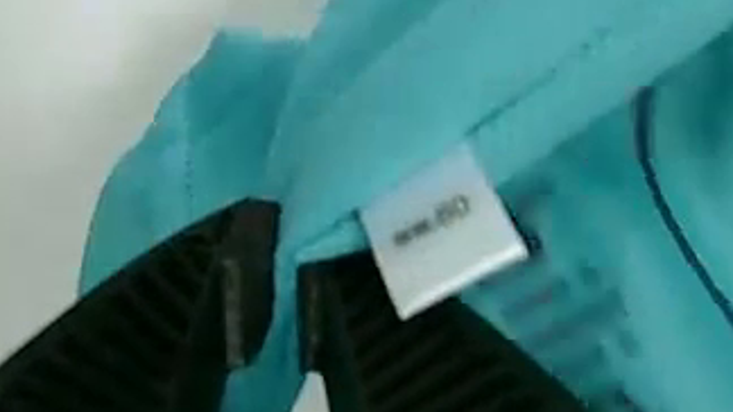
Measured across, the white tag comes to 0.6 in.
The photo places the white tag at a depth of 4.4 in.
